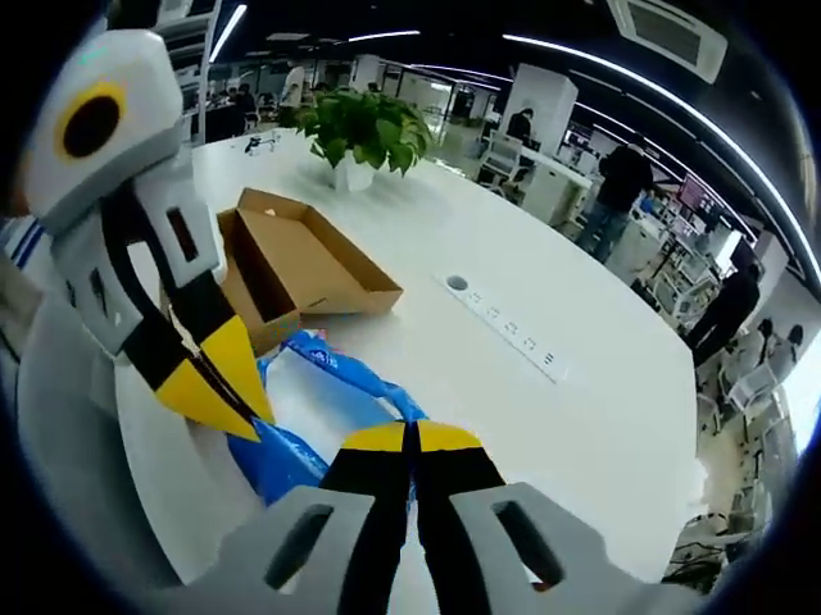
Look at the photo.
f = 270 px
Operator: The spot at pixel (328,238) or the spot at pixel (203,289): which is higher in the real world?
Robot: the spot at pixel (203,289)
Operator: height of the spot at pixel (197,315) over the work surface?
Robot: about 220 mm
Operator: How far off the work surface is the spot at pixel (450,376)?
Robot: about 0 mm
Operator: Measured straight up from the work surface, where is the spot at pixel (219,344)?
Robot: about 211 mm
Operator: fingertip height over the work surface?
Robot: about 170 mm
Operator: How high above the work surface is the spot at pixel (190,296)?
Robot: about 225 mm
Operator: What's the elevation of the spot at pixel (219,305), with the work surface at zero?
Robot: about 220 mm
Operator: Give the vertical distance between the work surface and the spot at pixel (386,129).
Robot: about 201 mm
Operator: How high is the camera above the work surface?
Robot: about 294 mm
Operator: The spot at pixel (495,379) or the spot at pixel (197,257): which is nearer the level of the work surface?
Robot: the spot at pixel (495,379)
